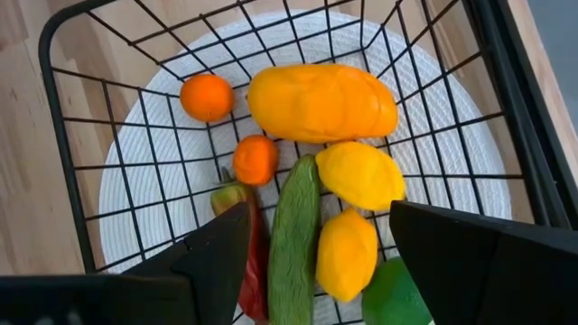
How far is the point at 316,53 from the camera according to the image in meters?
0.264

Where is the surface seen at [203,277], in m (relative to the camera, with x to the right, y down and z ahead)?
(-0.020, 0.025, 0.064)

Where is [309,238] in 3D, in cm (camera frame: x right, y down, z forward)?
(1.1, 5.9, 22.9)

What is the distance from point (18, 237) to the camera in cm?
31.1

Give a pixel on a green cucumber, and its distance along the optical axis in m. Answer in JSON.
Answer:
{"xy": [295, 239], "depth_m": 0.227}

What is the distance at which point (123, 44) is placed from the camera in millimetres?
295

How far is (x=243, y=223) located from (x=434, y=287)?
0.058m

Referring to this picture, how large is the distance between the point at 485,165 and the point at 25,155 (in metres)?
0.454

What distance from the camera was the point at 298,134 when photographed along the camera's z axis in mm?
220

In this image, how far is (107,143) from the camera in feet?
0.974

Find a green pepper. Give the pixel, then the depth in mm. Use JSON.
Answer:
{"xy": [389, 293], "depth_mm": 213}

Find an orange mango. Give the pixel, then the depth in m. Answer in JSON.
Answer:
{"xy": [322, 102], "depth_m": 0.205}

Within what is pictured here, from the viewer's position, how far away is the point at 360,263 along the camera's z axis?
21.3 cm

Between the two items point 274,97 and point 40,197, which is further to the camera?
point 40,197

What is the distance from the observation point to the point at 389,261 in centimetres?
22.9

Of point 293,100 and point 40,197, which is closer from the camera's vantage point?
point 293,100

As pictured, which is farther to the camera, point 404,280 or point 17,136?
point 17,136

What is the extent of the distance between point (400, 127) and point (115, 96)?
0.919ft

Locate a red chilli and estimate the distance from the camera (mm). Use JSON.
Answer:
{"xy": [253, 270], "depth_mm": 239}

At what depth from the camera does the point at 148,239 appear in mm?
288

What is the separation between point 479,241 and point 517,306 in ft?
0.048
